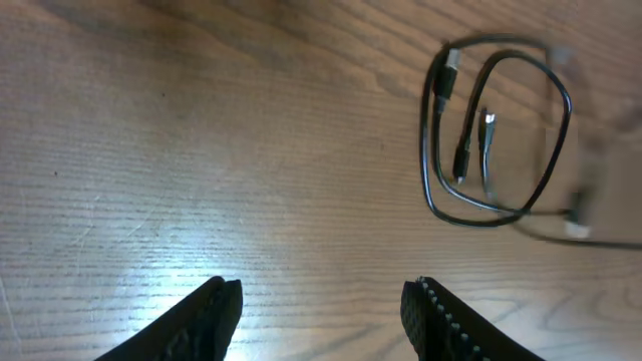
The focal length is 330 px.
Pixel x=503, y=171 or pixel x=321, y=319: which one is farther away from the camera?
pixel x=503, y=171

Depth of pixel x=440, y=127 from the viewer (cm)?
24.9cm

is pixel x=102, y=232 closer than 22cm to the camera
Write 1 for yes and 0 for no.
1

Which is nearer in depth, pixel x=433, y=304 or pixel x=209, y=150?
pixel x=433, y=304

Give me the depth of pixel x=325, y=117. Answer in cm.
20.9cm

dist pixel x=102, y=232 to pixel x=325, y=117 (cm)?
14.1cm

